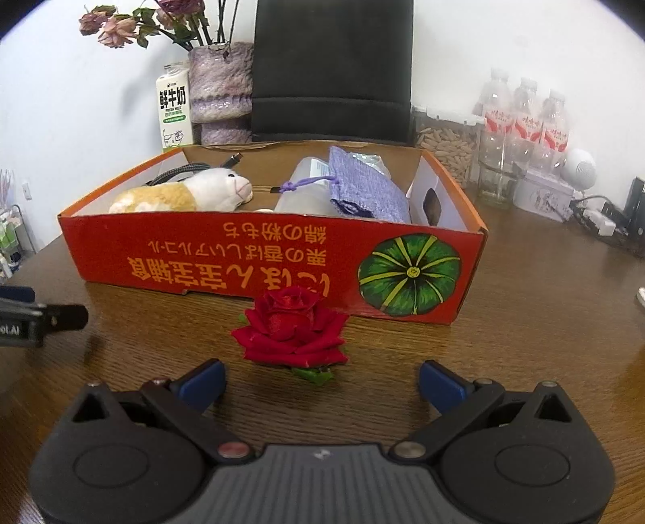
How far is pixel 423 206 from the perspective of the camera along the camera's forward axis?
11.01 inches

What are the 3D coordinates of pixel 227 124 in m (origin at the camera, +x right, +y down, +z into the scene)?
(-0.171, -0.297, 0.457)

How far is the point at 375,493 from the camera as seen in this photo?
43 mm

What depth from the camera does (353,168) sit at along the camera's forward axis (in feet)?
0.809

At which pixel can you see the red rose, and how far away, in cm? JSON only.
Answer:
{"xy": [292, 329], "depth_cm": 14.4}

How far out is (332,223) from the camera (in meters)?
0.152

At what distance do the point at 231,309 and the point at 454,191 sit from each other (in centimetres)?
18.5

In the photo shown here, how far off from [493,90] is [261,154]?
0.409 m

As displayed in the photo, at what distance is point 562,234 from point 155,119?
0.877 meters

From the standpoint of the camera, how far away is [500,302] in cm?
21.0

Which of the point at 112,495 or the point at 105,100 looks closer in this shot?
the point at 112,495

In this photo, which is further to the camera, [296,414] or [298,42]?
[298,42]

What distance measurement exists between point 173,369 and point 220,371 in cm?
5.0

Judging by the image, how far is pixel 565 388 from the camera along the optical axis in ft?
0.464

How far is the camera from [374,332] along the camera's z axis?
7.30 inches

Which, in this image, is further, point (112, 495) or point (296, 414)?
point (296, 414)

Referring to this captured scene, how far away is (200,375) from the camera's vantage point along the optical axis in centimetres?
11.1

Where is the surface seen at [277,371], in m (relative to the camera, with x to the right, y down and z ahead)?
(-0.025, 0.045, 0.161)

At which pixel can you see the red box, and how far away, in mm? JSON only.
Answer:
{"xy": [226, 258], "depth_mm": 178}
